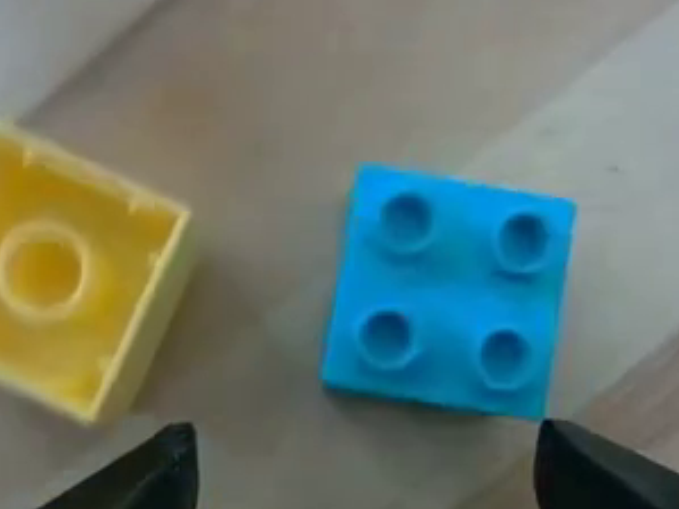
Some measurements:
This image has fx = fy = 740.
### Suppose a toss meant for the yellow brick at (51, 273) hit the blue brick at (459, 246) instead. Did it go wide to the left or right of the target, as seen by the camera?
right

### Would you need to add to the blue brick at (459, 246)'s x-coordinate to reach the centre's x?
no

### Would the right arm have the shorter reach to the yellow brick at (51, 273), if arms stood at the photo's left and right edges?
no

